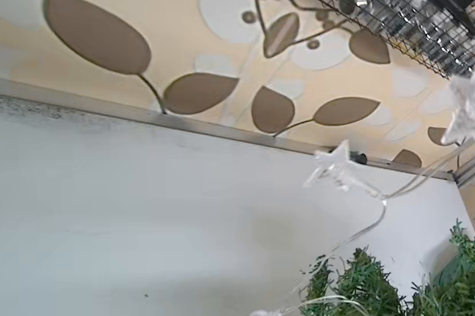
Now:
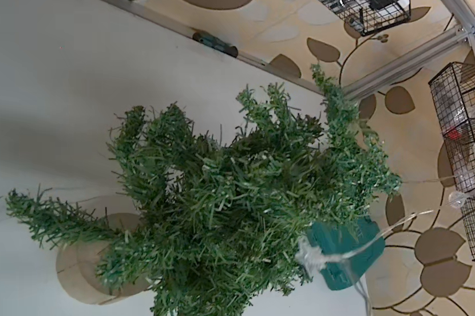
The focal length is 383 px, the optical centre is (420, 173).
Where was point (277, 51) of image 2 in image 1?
[400, 147]
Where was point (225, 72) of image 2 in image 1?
[360, 182]
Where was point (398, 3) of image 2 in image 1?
out of view
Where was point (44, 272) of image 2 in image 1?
out of view
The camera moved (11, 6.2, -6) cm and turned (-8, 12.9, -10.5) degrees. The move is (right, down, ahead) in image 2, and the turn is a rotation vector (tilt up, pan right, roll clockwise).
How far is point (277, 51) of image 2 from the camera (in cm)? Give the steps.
In image 1: (400, 147)
Lens distortion: small, but non-square pixels can throw off triangulation
Depth by eye ≈ 83.2 cm
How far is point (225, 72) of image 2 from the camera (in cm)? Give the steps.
In image 1: (360, 182)
Lens distortion: small, but non-square pixels can throw off triangulation
Depth by eye ≈ 73.0 cm
